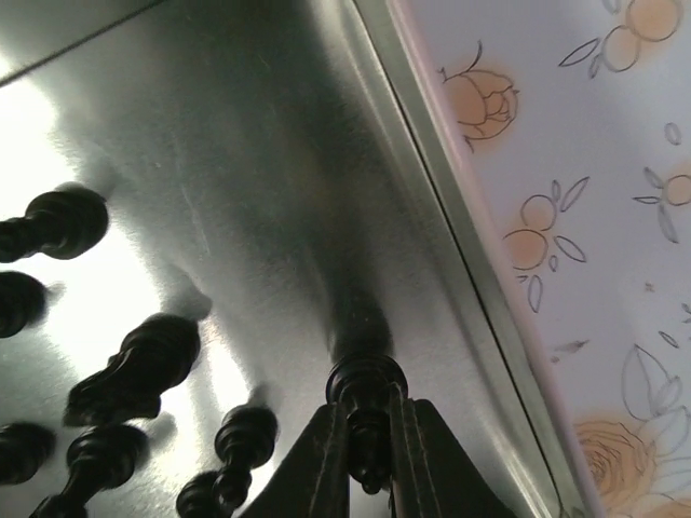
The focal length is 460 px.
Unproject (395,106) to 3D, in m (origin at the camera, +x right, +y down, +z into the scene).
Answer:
(0.012, -0.035, 0.106)

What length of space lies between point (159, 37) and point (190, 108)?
16mm

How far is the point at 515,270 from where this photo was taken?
0.12m

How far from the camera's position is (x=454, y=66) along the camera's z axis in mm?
107

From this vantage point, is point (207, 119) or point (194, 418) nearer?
point (207, 119)

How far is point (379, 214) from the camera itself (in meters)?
0.11

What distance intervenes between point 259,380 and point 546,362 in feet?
0.26

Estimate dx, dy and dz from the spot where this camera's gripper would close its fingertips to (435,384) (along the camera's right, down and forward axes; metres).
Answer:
(0.018, 0.000, 0.032)

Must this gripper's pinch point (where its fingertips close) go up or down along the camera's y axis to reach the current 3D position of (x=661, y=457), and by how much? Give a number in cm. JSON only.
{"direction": "down", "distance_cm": 2.6}

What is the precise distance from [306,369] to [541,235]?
2.79 inches

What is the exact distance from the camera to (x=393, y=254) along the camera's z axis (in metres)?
0.12

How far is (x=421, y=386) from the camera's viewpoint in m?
0.13

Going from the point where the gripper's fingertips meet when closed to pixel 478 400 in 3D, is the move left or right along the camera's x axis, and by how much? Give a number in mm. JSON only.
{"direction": "right", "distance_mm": 31}

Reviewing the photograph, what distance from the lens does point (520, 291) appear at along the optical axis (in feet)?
0.40

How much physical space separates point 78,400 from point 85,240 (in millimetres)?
36

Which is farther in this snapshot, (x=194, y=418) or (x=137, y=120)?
(x=194, y=418)

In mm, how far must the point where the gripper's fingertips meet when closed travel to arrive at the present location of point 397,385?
22

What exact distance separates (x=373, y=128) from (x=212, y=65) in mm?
38

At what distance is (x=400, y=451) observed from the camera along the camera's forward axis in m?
0.07

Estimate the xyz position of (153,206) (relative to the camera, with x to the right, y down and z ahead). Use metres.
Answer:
(-0.045, -0.012, 0.112)

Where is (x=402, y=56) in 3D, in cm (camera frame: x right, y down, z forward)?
(1.3, -4.7, 10.6)

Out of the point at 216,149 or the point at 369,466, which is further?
the point at 216,149

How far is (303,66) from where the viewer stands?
0.338 ft

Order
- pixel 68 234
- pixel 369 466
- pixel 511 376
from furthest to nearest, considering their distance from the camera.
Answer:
1. pixel 511 376
2. pixel 68 234
3. pixel 369 466

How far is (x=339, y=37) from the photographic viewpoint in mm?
102

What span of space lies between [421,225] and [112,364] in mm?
79

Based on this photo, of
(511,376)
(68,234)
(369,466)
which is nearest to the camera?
(369,466)
